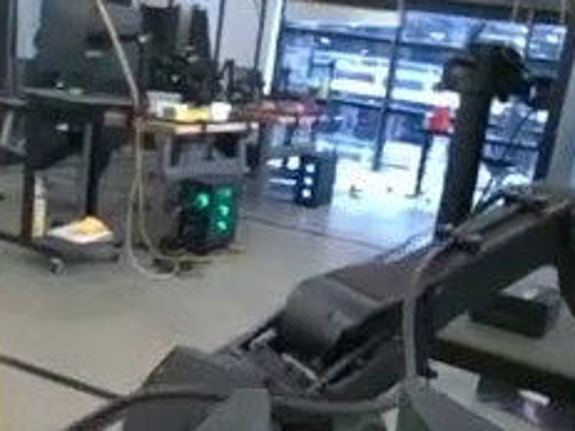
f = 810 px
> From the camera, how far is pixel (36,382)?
311.3 centimeters
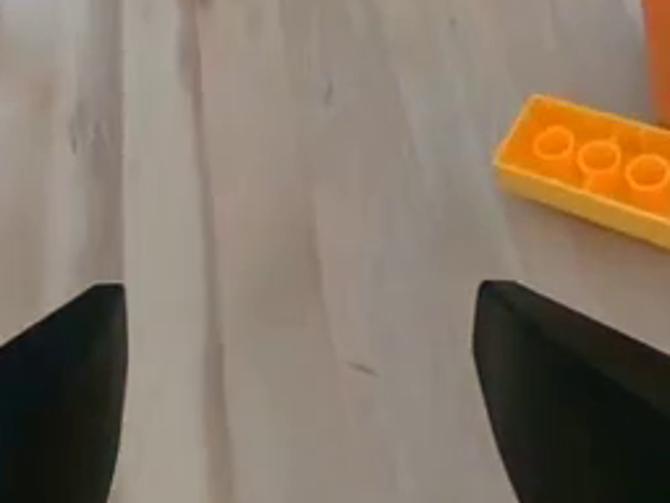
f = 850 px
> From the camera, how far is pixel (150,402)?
34.3 centimeters
